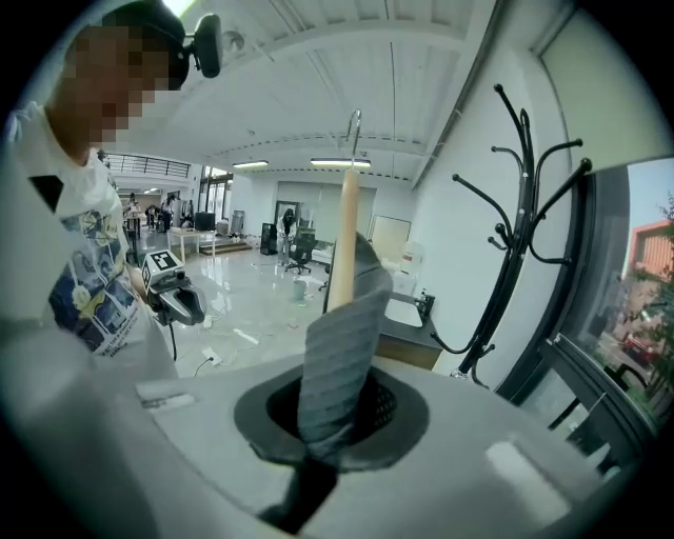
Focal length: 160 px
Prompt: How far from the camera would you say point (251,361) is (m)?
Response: 1.258 m

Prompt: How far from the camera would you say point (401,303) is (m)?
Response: 1.352 m

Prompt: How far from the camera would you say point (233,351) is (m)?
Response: 1.305 m

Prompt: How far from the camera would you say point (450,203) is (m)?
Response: 1.380 m

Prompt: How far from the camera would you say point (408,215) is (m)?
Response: 3.916 m

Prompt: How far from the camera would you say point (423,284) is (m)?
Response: 1.686 m

